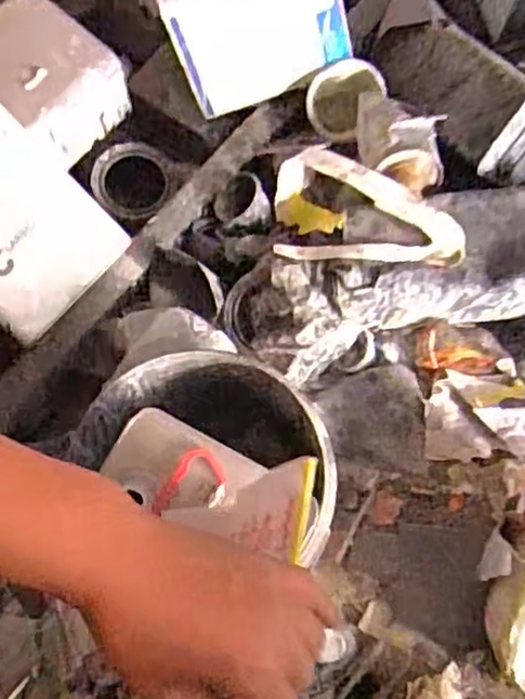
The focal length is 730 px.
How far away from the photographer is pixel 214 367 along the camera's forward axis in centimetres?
77.1

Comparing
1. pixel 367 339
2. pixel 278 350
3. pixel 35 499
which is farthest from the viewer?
pixel 367 339

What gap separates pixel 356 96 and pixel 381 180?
14.5 cm

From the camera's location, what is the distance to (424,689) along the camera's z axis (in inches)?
33.31

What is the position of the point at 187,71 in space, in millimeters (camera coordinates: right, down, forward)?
(-90, -327, 921)

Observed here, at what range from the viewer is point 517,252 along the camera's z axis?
2.806ft

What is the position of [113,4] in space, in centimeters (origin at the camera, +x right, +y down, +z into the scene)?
(-21.8, -49.4, 113.0)

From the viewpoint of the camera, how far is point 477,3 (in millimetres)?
1020

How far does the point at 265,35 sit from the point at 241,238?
0.740ft

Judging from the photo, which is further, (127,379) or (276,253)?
(276,253)

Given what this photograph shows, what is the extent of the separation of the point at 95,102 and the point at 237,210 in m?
0.224

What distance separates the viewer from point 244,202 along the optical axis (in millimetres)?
917

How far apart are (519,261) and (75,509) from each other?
66.2 cm

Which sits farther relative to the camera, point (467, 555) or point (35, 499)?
point (467, 555)

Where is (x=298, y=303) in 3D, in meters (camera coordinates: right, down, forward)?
(0.040, -0.050, 0.841)

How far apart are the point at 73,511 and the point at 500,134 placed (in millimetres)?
705

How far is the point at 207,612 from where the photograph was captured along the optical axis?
353 millimetres

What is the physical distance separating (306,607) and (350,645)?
529 mm

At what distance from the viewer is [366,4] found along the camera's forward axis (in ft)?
3.304

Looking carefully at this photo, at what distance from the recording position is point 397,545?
917 millimetres

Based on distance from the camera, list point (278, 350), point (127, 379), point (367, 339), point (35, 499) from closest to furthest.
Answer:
point (35, 499) < point (127, 379) < point (278, 350) < point (367, 339)

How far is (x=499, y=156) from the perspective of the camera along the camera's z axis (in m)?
0.881
